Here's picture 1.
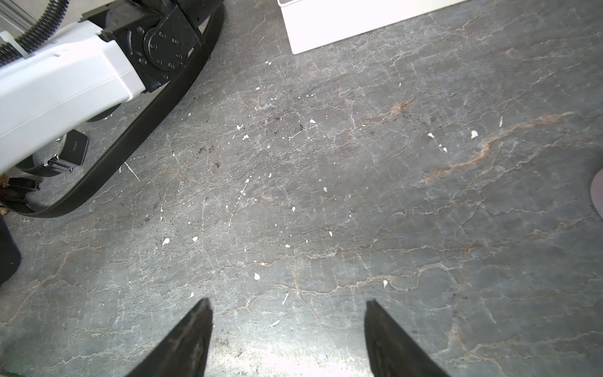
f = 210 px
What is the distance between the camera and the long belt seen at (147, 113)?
0.379 m
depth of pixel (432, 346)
0.219 m
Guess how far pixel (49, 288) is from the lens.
0.355 m
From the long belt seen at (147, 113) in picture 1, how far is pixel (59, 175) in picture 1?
0.242 m
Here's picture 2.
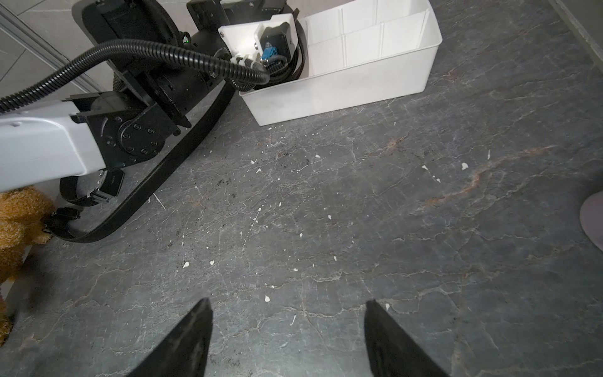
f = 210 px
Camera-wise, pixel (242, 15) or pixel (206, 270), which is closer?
pixel (242, 15)
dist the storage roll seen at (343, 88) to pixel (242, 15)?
0.175 m
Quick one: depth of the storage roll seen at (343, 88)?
0.347 m
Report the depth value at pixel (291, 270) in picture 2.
0.307 m
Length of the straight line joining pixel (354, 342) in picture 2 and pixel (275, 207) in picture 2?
0.202 m
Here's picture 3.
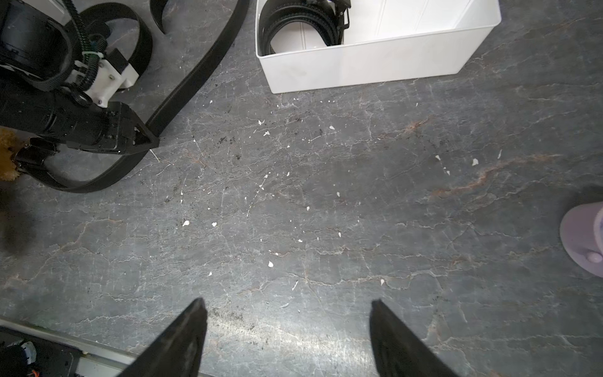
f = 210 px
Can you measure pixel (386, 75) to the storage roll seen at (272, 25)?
0.190 m
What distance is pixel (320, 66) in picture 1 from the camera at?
0.356 m
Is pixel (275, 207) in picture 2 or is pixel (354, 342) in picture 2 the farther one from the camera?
pixel (275, 207) in picture 2
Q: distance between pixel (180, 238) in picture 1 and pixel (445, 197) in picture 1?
0.369 m
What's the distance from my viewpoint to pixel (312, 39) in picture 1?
0.365 m
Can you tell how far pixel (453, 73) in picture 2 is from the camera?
0.356 m
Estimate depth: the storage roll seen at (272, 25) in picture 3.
0.300 m
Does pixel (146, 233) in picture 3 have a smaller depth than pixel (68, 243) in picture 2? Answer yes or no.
yes
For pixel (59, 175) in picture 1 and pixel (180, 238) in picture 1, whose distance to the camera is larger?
pixel (59, 175) in picture 1
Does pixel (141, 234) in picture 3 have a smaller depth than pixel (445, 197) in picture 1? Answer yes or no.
no
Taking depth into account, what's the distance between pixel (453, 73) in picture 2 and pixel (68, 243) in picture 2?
0.830 m
